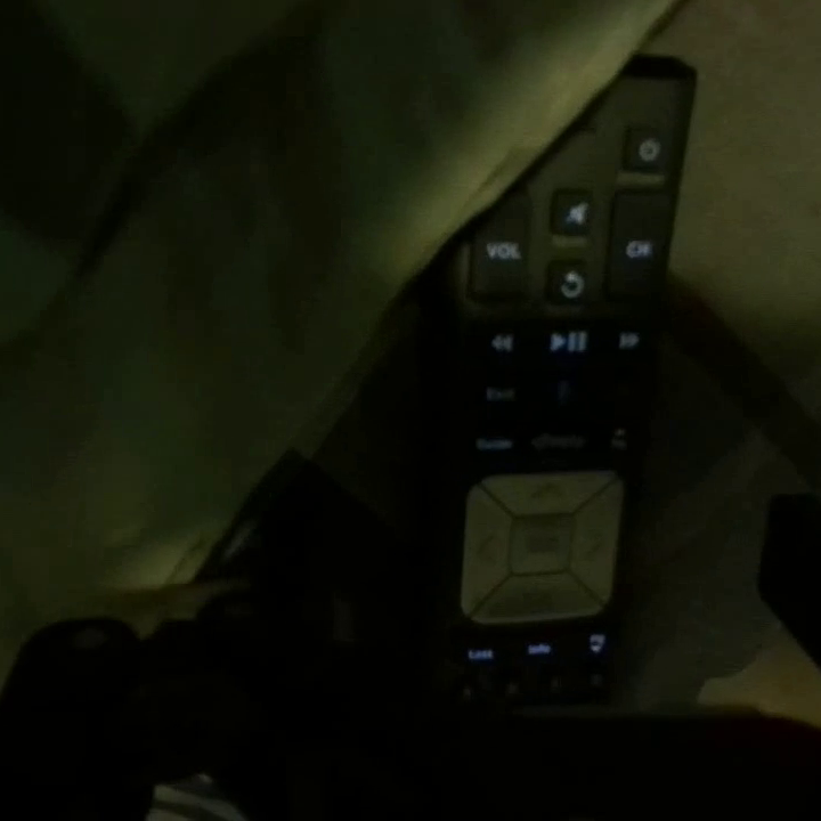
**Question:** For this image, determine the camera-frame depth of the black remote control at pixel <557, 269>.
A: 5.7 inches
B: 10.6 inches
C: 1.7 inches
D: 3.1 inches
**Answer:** A

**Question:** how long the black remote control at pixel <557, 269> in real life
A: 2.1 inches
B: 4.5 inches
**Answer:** B

